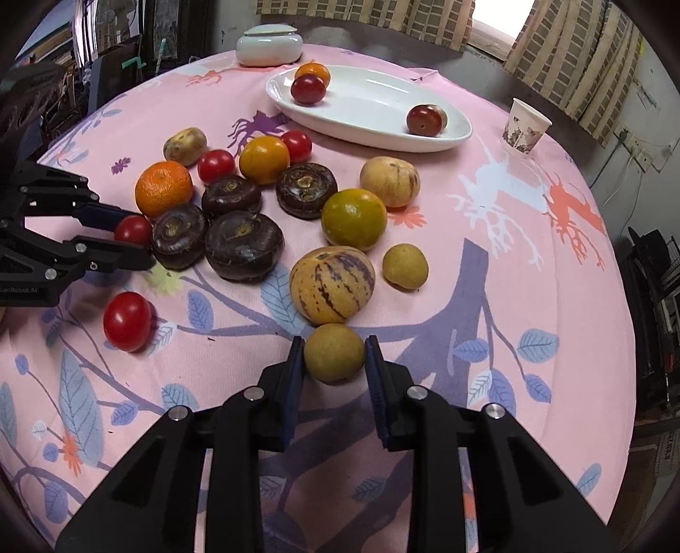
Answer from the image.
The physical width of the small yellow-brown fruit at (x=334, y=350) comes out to 2.7 cm.
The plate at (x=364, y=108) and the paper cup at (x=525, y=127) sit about 24.5 cm from each other.
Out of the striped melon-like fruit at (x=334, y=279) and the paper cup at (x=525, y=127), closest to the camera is the striped melon-like fruit.
